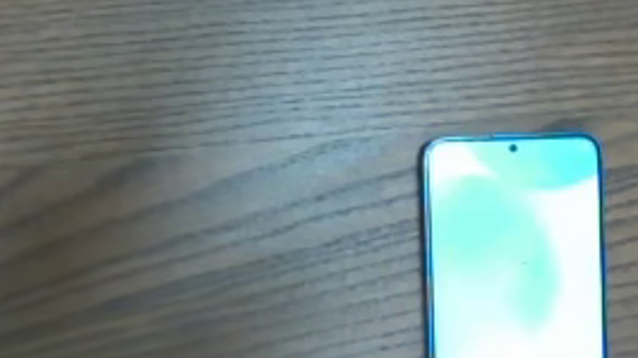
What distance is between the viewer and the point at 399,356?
13.27 inches

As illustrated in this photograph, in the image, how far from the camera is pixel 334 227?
1.096ft

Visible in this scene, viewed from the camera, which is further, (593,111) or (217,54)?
(593,111)

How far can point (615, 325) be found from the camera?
0.352m

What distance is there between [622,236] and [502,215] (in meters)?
0.058

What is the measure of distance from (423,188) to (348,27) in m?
0.075

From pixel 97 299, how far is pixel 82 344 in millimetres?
20

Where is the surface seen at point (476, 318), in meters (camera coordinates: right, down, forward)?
(0.065, 0.059, 0.334)

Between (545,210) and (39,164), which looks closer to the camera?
(39,164)

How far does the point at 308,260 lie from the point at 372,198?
38mm

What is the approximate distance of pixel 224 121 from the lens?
0.328 m

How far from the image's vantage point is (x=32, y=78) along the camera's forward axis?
1.039ft

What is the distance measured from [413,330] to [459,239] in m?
0.044

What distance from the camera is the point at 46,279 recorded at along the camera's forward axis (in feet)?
1.036

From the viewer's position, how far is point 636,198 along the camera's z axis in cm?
35.4

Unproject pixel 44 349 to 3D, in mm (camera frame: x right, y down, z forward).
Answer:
(-116, 72, 315)

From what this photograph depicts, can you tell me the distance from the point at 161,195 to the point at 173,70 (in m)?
0.053

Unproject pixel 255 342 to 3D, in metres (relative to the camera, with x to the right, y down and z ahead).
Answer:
(-0.027, 0.069, 0.328)

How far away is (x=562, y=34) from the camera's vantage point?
35.0 centimetres

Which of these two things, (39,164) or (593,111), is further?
(593,111)

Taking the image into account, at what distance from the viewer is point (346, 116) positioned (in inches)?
13.22
